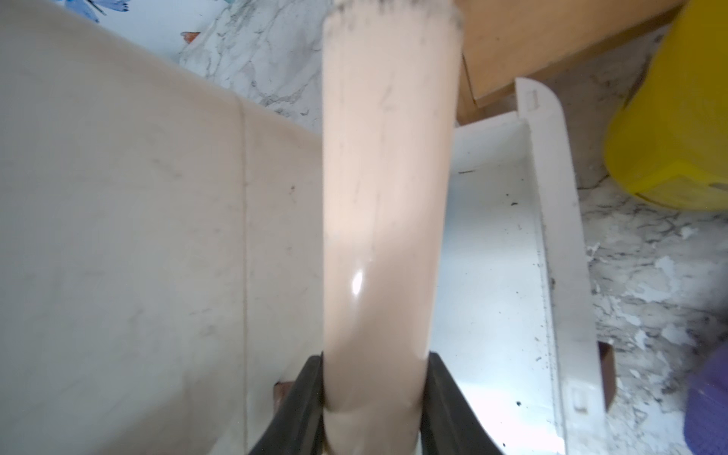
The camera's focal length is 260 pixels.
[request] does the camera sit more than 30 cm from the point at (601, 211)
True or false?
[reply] False
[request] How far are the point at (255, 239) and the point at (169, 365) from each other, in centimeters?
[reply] Just about 4.8 cm.
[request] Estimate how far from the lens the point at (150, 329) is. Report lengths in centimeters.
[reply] It's about 7.6 cm away.
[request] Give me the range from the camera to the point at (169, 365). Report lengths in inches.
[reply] It's roughly 3.1 in from the lens.
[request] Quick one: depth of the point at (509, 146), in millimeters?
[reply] Maybe 156 mm.
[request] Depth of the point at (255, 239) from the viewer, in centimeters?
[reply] Roughly 10.8 cm.
